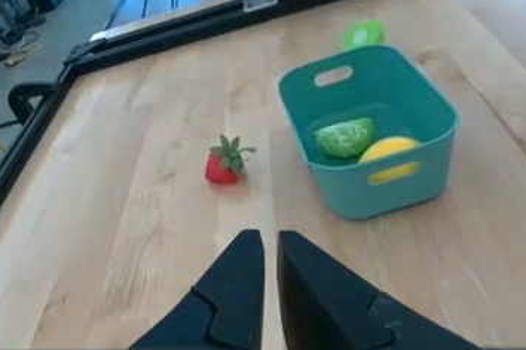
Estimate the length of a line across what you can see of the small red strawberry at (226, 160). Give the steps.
Physical size ≈ 4.3 cm
Opposite edges: (215, 182), (238, 138)
Apparent size = √((238 - 215)² + (182 - 138)²) = 50 px
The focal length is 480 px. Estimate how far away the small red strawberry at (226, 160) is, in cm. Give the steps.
Distance from the camera = focal length × physical size / apparent size = 480 × 4.3 / 50 = 41.3 cm
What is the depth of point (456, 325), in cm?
26.2
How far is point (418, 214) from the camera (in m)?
0.330
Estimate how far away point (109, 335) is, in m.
0.335
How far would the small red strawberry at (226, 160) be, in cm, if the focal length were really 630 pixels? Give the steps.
Distance from the camera = focal length × physical size / apparent size = 630 × 4.3 / 50 = 54.2 cm
